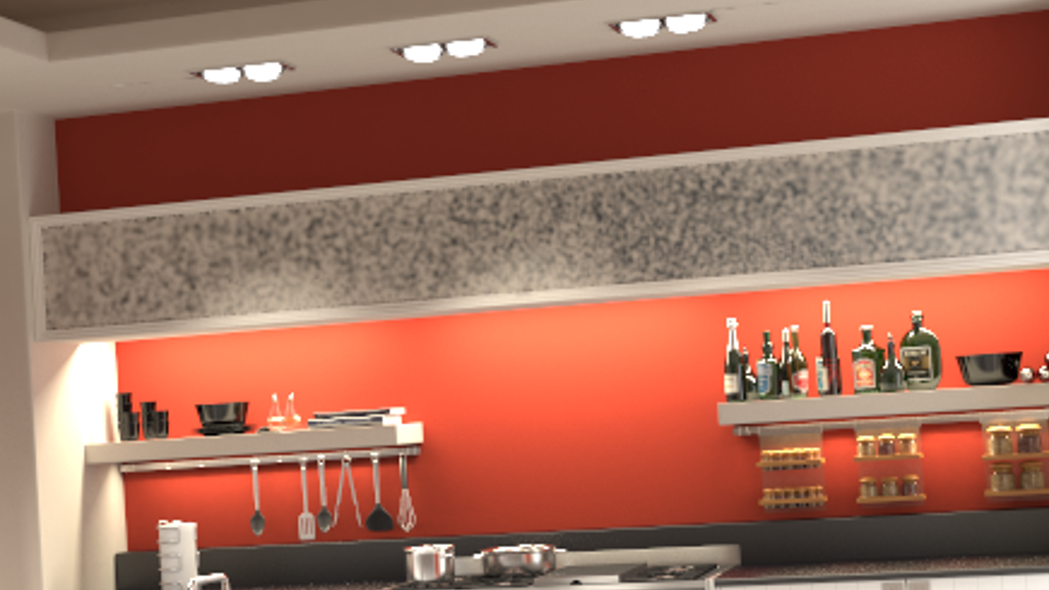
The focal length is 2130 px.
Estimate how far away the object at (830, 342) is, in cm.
822.7
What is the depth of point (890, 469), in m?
8.229
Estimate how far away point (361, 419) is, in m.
8.759
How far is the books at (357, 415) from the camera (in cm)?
879.6
